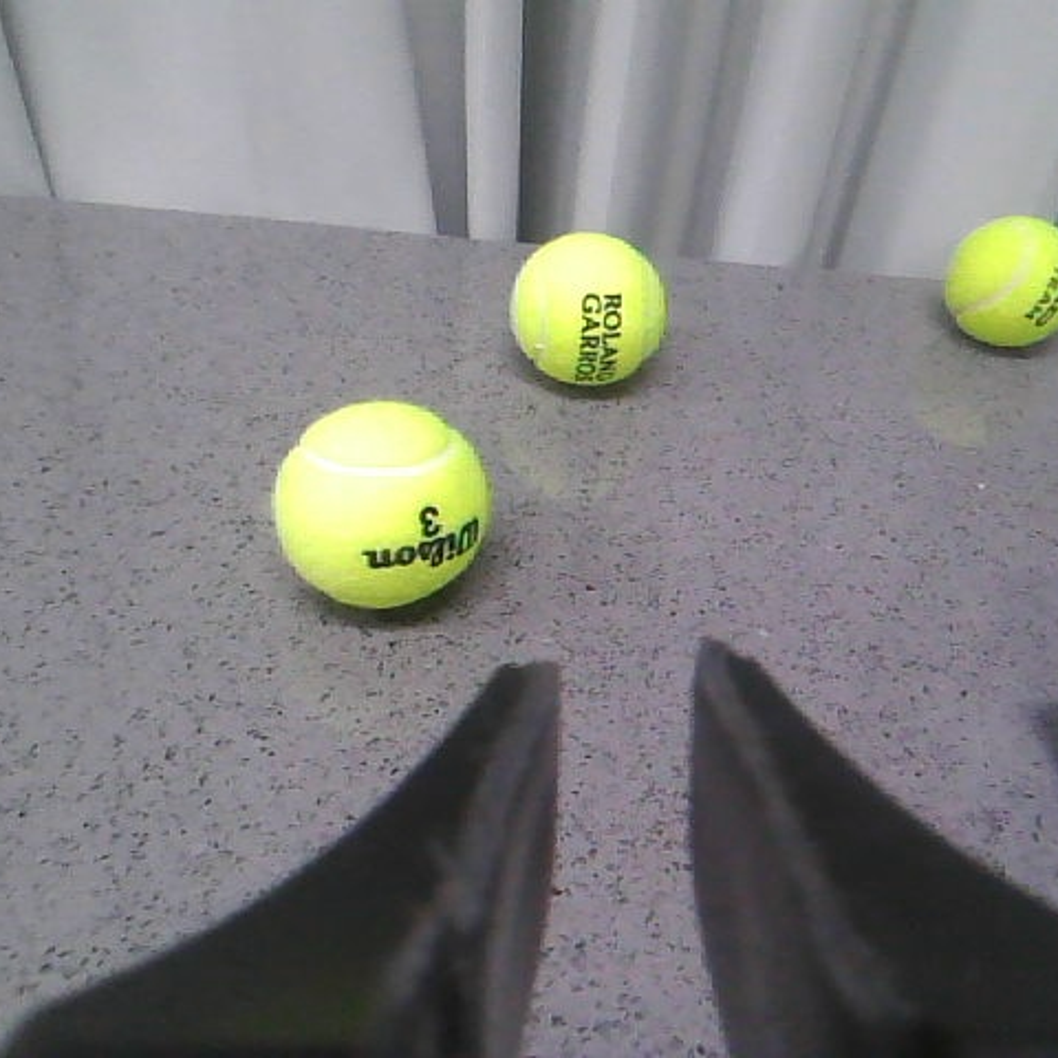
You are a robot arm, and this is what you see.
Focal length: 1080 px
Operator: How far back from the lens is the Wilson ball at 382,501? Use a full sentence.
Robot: The Wilson ball at 382,501 has a depth from the camera of 32.8 centimetres.
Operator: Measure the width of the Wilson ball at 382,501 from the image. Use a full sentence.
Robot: The Wilson ball at 382,501 measures 6.8 centimetres across.
